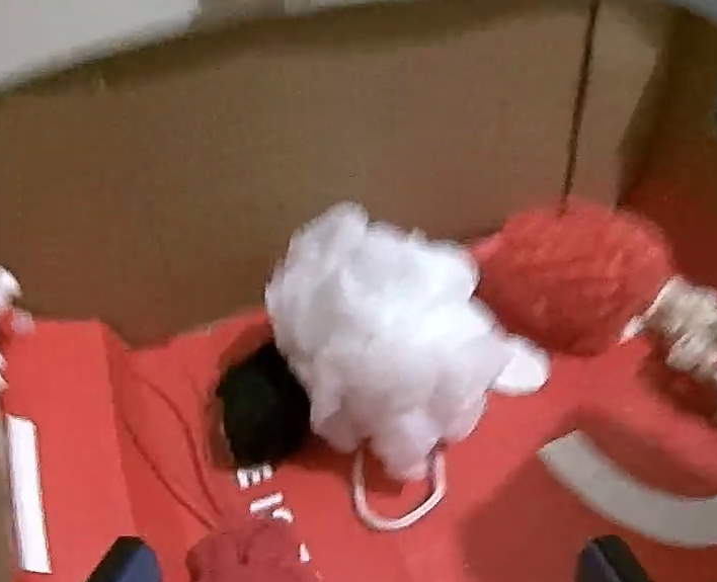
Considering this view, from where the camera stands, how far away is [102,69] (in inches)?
7.55

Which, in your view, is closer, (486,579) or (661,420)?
(486,579)

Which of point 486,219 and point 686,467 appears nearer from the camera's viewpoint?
point 686,467

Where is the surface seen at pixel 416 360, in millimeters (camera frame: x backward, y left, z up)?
(-193, -18, -22)

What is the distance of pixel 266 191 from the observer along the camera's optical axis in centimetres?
25.3

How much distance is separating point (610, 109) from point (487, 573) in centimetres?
23.6

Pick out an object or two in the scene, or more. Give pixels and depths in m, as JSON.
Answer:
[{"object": "cardboard box", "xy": [264, 152], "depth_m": 0.242}]

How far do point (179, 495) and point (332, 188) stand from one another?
14.1 centimetres

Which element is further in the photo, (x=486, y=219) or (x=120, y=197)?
(x=486, y=219)

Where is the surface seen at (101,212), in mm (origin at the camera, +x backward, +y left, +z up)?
(-224, 98, 32)

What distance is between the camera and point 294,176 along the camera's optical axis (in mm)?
254

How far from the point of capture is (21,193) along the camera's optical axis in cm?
20.3

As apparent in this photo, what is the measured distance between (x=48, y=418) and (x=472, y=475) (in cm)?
15.8

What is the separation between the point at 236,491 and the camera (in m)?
0.218

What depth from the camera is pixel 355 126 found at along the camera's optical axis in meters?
0.251

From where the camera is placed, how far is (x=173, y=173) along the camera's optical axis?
22.9cm

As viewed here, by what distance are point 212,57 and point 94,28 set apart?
2.842 ft

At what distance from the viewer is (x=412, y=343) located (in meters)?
0.193
